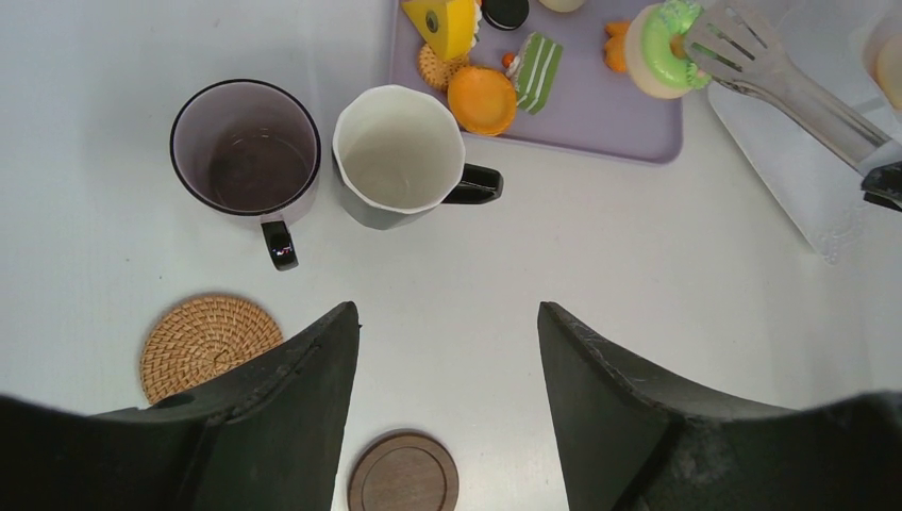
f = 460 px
Which object is more distant from the gripper's fingertips, the wooden coaster at (x=405, y=471) or the tray at (x=599, y=117)? Return JSON. Answer: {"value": "tray"}
In the image, to move the tray at (x=599, y=117) to the wicker coaster at (x=217, y=330), is the direction down or up? Return JSON. Answer: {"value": "down"}
If the goal is alignment with the mauve mug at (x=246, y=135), is the correct sideways move for the gripper right or left? Return JSON. Answer: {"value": "left"}
To withdraw sideways from the wicker coaster at (x=217, y=330), should the gripper move to the left or to the right? Return JSON. Answer: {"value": "right"}
To get the wicker coaster at (x=217, y=330) to the mauve mug, which way does it have to go in the frame: down or up? Return JSON. Answer: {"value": "up"}
If the camera-carrying gripper advances 200 mm, do the fingertips travel past the point even with the wicker coaster at (x=217, y=330)? Return JSON. Answer: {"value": true}
